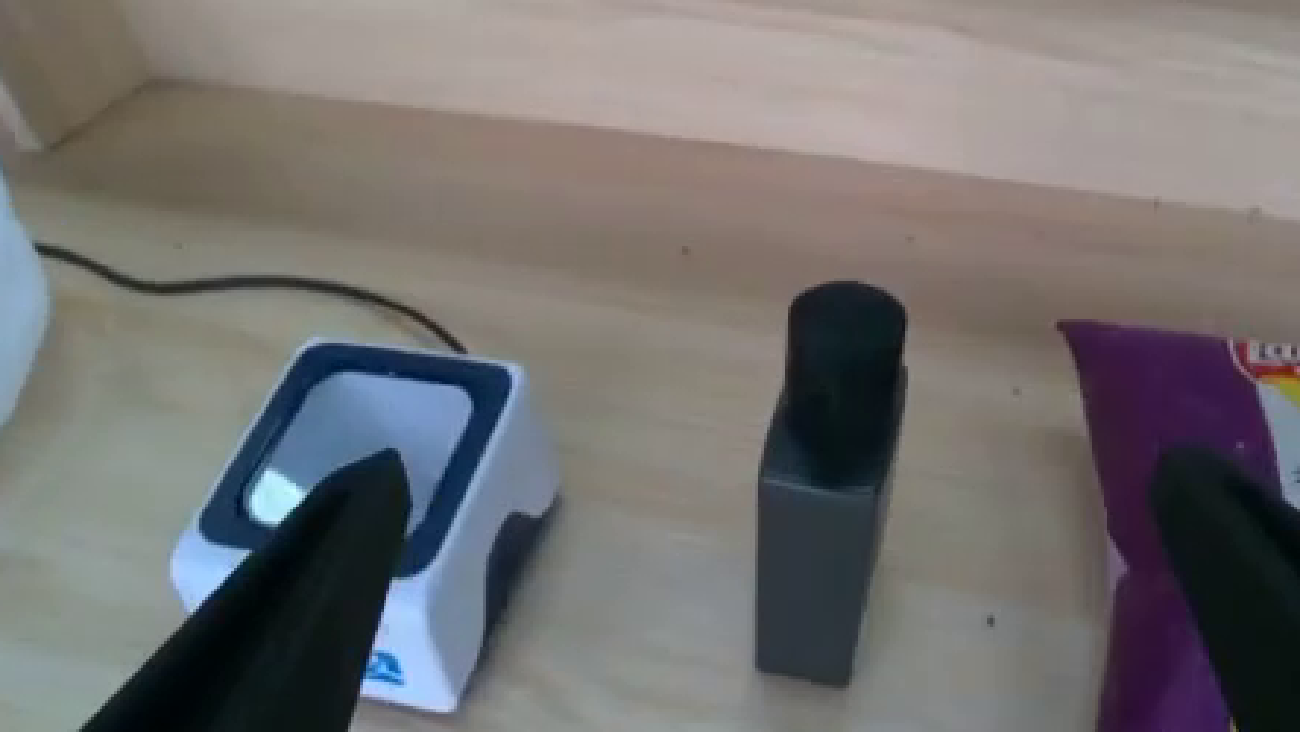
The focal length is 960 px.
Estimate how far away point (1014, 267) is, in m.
0.489
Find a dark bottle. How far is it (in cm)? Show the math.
Position in the image: (824, 478)
Endpoints: (759, 470), (889, 492)
Apparent span = √((889 − 759)² + (492 − 470)²) = 132 px
True span ≈ 3.5 cm
Depth = focal length × true span ÷ apparent span = 960 × 3.5 ÷ 132 = 25.5 cm
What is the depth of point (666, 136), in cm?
57.1
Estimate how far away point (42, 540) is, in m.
0.386
